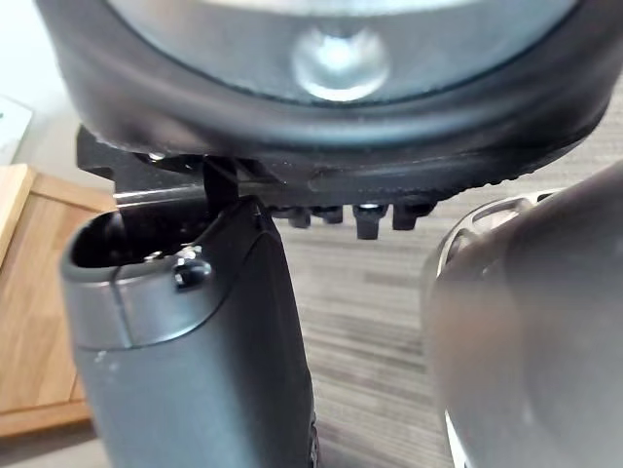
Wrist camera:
Depth to the surface at column 577, row 215, please.
I'd say 8.7cm.

Depth to the surface at column 580, row 270, please.
I'd say 8.0cm.

Depth to the surface at column 189, row 430, please.
I'd say 5.4cm.

Depth to the surface at column 103, row 169, please.
I'd say 6.4cm.

